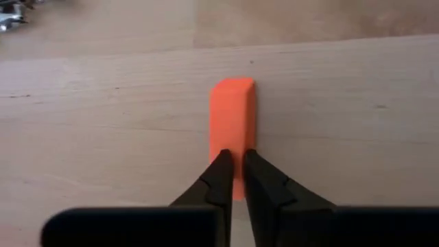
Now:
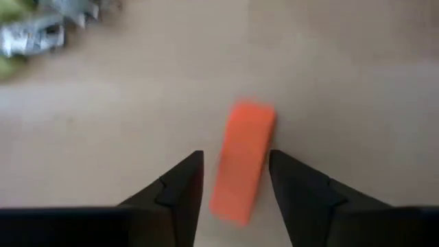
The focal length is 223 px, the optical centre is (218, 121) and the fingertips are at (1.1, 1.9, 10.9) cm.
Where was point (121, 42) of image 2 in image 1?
[80, 22]
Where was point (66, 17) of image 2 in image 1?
out of view
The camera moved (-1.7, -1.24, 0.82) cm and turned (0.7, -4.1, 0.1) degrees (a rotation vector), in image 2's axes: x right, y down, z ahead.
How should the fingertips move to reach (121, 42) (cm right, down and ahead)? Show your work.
In image 1: (80, 22)
Lens distortion: small, but the shift is too small to rely on once the turn is undone
Estimated depth ≈ 14.3 cm
Right of the camera = (x - centre x) · depth / focal length = (121 - 218) · 14.3 / 223 = -6.2 cm
Down from the camera = (y - centre y) · depth / focal length = (42 - 121) · 14.3 / 223 = -5.1 cm
From the fingertips = (right, down, depth) - fingertips = (-6.2, -5.1, 14.3) - (1.1, 1.9, 10.9) = (-7.3, -7.0, 3.4) cm
Between the fingers? no
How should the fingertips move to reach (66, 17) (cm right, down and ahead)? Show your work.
In image 1: out of view, so can't triangulate
Estimated depth ≈ 15.5 cm
Right of the camera ≈ -10.7 cm
Down from the camera ≈ -7.3 cm
From the fingertips = (right, down, depth) - fingertips = (-10.7, -7.3, 15.5) - (1.1, 1.9, 10.9) = (-11.8, -9.2, 4.6) cm
Between the fingers? no
